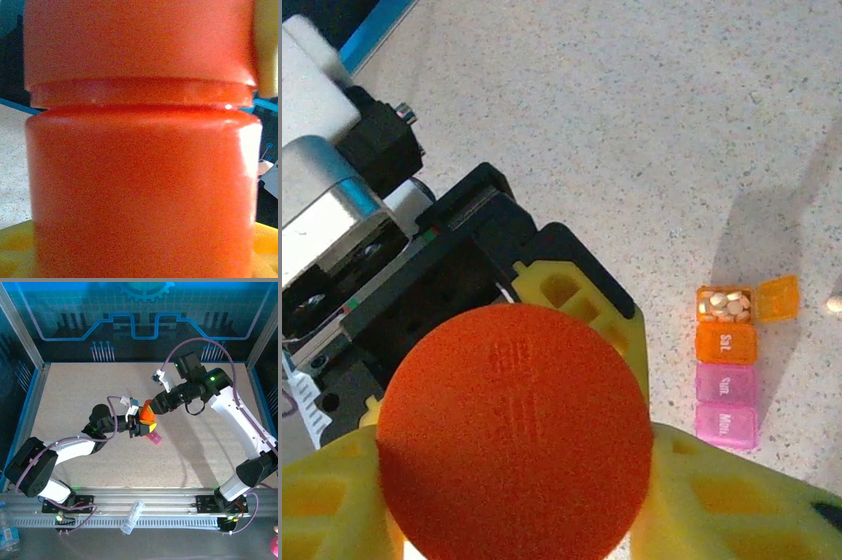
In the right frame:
Measured only along the gripper's pointing direction, how far away from the fingertips is the containers near (x=725, y=371)?
~0.195 metres
Is the cap near (x=513, y=450) within a radius of 0.04 metres around the gripper fingertips?
yes
Determine the left-right offset of the containers near (x=725, y=371) from the fingertips.
right 0.150 metres
